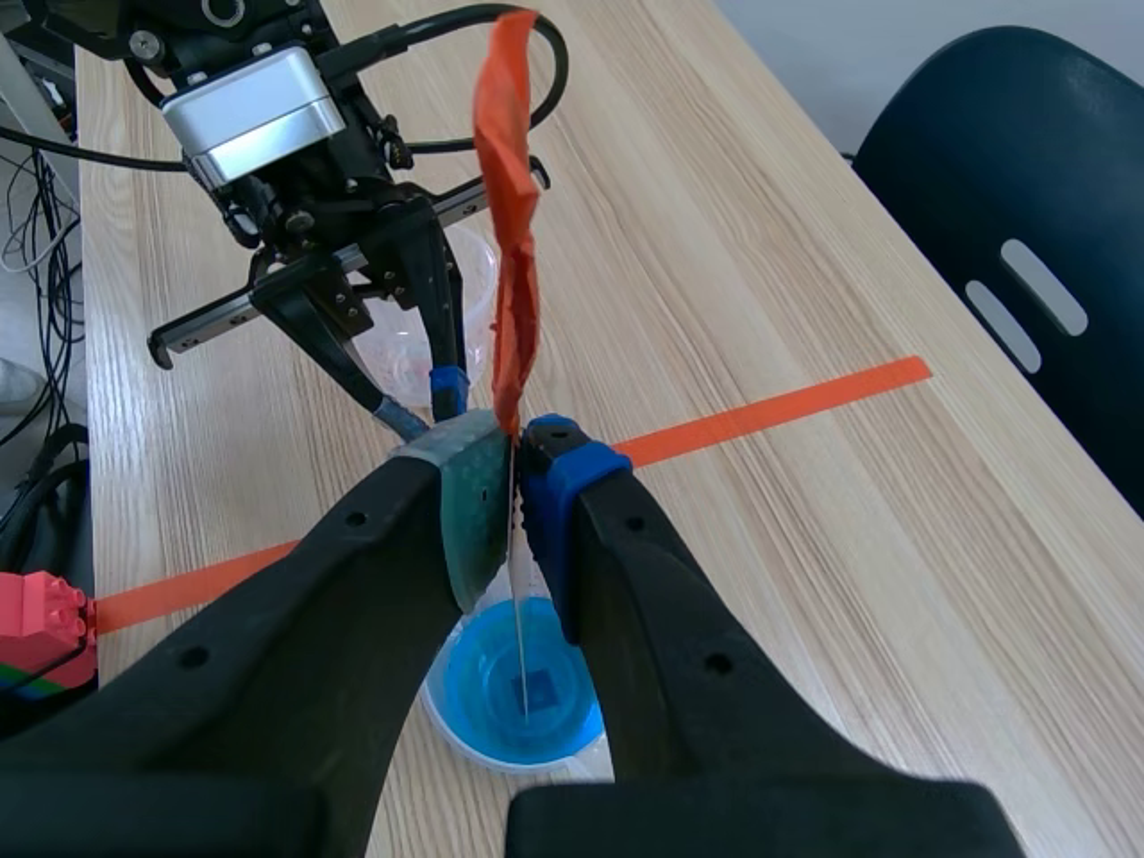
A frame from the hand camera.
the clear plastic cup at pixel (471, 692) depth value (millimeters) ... 349
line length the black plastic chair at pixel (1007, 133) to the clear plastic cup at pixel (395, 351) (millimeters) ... 566
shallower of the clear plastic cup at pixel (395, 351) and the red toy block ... red toy block
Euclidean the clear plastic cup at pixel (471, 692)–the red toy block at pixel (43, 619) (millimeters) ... 209
